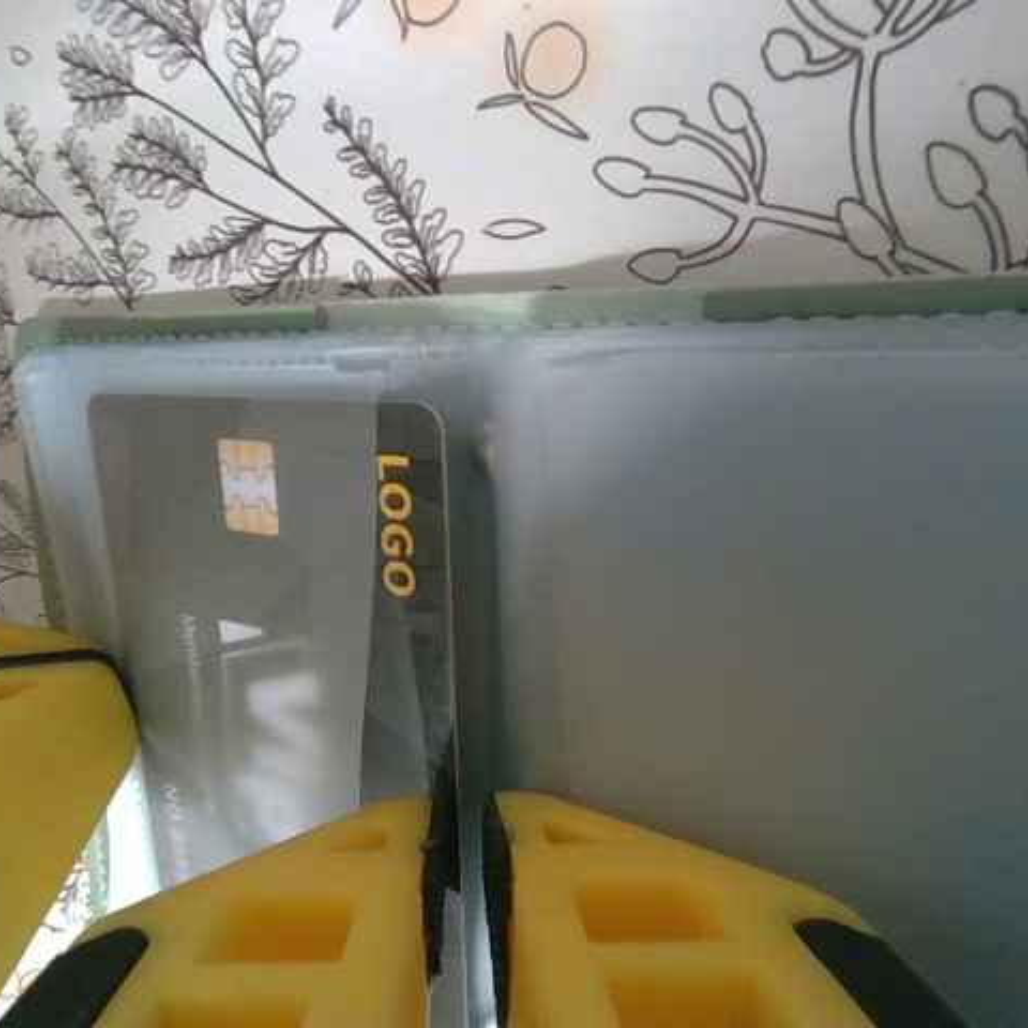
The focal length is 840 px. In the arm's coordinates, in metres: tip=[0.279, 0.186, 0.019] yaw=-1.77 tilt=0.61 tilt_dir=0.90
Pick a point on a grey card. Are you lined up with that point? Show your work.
Grey card: at (300, 622)
Going straight down, the gripper lands at: (466, 832)
Offset right in the picture: about -0.021 m
Offset up in the picture: about 0.022 m
Picture right, in the arm's axes = (cos(yaw), sin(yaw)) = (cos(-1.77), sin(-1.77)) = (-0.198, -0.980)
Picture up, in the arm's axes = (-sin(yaw), cos(yaw)) = (0.980, -0.198)
Move = offset right * picture right + offset up * picture up = -0.021 * (-0.198, -0.980) + 0.022 * (0.980, -0.198) = (0.026, 0.016) m
Goal = tip + move = (0.279, 0.186) + (0.026, 0.016) = (0.305, 0.202) m
Distance to move = sqrt(0.026^2 + 0.016^2) = 0.031 m
Lined up (within 0.02 m)? 0.031 >= 0.02, so no
